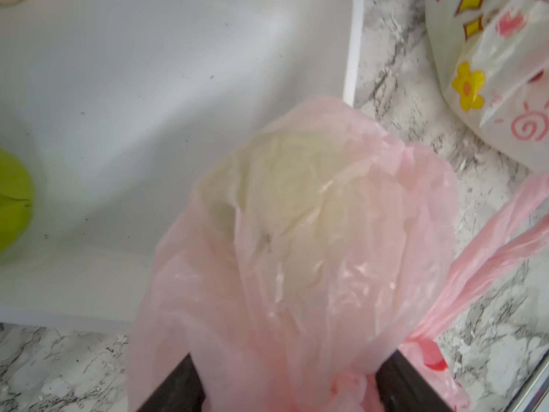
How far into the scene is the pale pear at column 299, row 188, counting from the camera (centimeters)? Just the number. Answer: 7.7
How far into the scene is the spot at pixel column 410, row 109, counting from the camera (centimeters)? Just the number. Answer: 23.7
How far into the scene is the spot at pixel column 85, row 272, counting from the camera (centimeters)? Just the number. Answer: 19.7
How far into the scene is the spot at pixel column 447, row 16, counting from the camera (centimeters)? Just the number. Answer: 21.5
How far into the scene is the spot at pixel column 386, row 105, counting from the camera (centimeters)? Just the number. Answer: 23.5
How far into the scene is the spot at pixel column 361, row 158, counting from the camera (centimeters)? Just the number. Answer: 8.1
